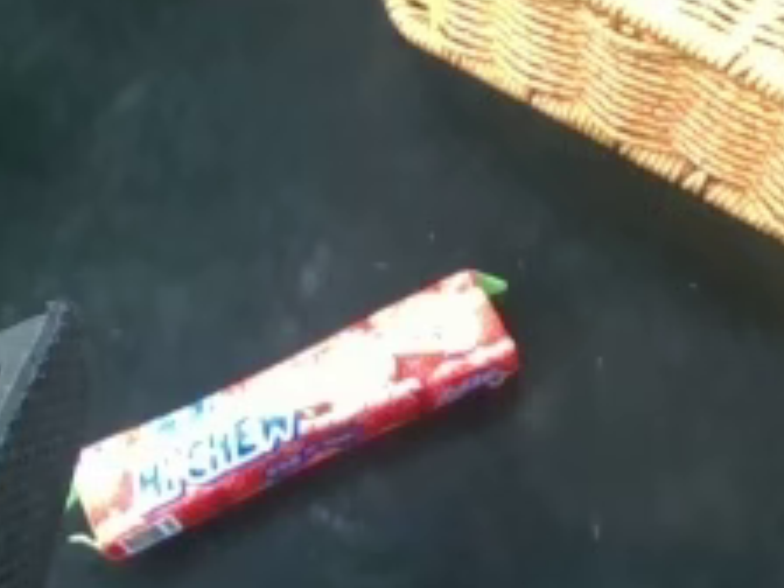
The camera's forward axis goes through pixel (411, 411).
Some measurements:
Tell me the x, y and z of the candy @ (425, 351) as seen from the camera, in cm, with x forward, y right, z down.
(31.6, 0.4, -1.6)
